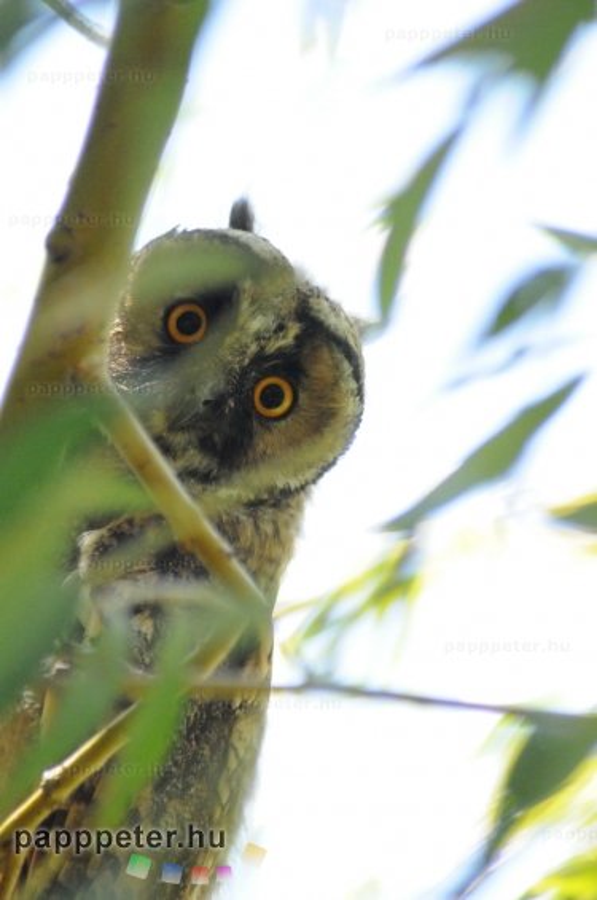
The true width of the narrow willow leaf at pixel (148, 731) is 0.012 m.
